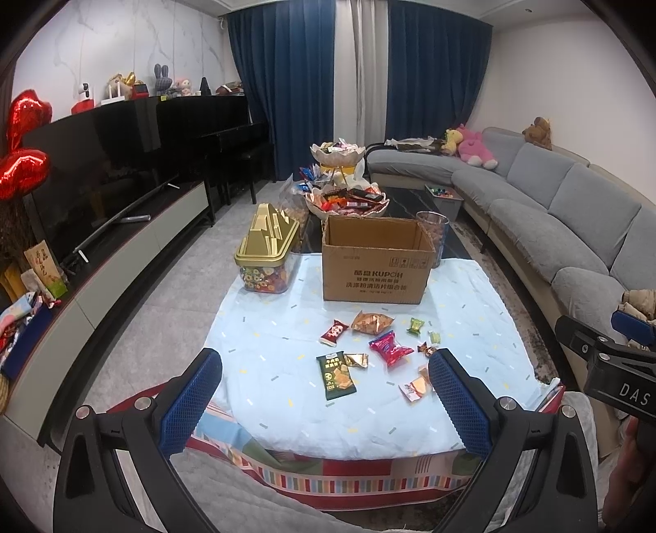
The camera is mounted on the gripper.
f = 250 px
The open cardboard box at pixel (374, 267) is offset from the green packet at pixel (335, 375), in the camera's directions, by 8 cm to the right, 19 cm up and 9 cm forward.
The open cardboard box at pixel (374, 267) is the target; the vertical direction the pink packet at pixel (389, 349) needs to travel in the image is up.
